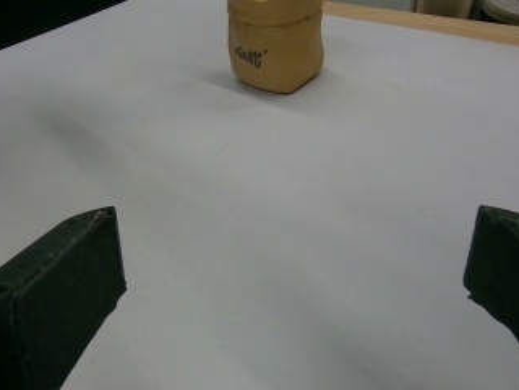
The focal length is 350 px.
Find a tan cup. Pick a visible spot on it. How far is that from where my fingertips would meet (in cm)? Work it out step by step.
Where the fingertips would meet: at (288, 215), depth ≈ 11.2 cm
Tan cup: at (274, 26), depth ≈ 26.3 cm
Forward = object depth − fingertip depth = 26.3 − 11.2 = 15.1 cm
Right of the fingertips ≈ 0.2 cm
Down from the fingertips ≈ -13.2 cm
Straight-line distance = √(forward² + right² + down²) = √(15.1² + 0.2² + (-13.2)²) = 20.1 cm
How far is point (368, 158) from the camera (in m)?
0.230
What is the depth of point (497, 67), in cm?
28.9
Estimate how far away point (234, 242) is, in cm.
19.6
